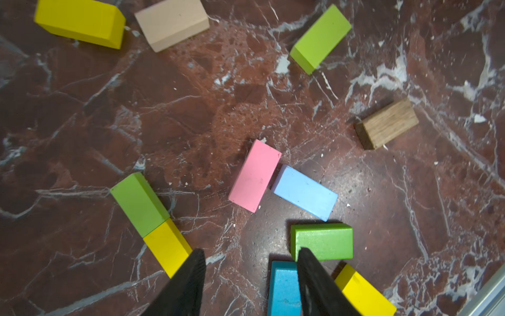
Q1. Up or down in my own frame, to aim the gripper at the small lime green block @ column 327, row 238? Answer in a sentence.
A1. Shift down.

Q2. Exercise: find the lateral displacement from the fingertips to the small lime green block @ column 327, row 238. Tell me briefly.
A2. Around 7.5 cm to the right.

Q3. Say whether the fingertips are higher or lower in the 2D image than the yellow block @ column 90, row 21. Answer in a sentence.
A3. The fingertips are lower in the 2D image.

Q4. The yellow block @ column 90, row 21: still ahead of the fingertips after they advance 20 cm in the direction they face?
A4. No.

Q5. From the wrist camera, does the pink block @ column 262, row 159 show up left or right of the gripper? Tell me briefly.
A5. The pink block @ column 262, row 159? right.

